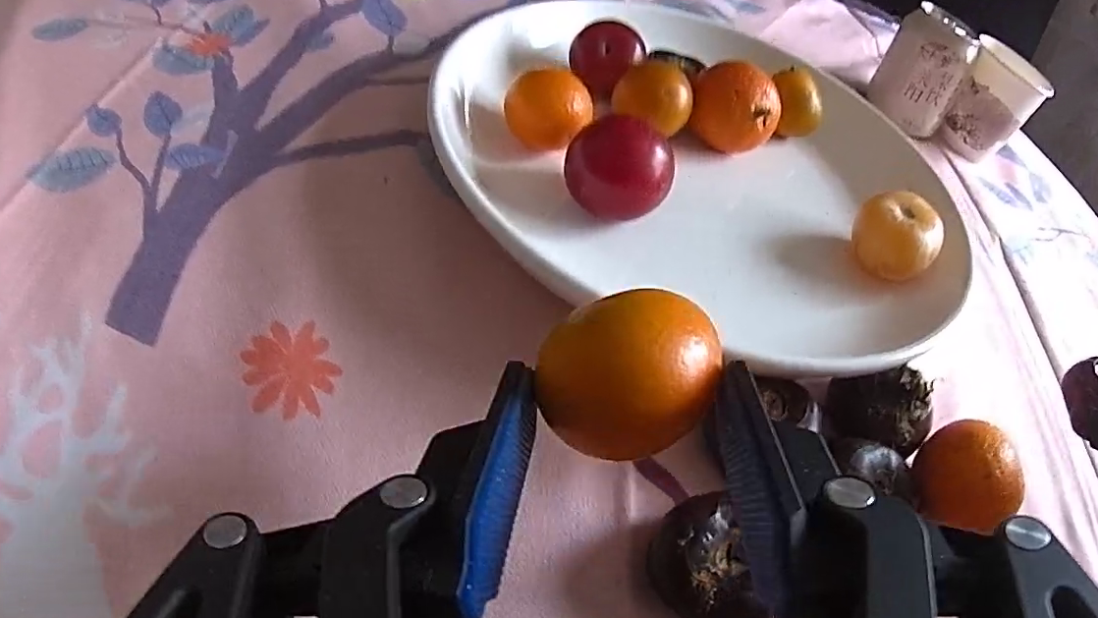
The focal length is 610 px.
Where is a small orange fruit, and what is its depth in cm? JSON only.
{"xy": [546, 100], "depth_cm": 23.7}
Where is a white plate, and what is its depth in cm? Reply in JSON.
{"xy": [748, 234], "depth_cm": 25.8}
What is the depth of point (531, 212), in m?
0.226
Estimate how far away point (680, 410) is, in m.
0.111
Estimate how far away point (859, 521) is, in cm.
6.7
